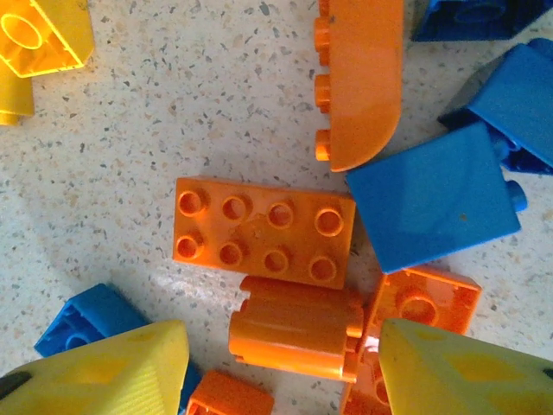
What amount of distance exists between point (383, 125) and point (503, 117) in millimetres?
30

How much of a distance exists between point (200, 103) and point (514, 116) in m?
0.105

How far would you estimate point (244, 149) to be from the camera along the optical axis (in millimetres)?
133

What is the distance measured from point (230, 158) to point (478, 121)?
0.086 metres

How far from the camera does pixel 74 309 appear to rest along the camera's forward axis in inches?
5.41

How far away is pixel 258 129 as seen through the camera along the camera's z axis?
0.131 m

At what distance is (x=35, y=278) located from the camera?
165 millimetres

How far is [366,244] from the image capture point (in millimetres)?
129

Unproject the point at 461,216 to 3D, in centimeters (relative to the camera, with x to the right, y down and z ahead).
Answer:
(5.0, 0.2, 9.2)

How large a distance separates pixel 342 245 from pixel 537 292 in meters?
0.074

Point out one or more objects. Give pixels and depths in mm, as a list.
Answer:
- orange round brick (294, 328): 109 mm

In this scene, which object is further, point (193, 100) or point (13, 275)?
point (13, 275)

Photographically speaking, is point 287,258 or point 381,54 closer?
point 381,54

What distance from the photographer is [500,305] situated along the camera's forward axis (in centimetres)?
12.3

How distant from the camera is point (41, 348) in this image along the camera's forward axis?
141 mm

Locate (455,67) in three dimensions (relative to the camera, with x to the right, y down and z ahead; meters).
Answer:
(0.061, -0.049, 0.114)

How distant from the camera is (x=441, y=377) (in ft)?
0.199
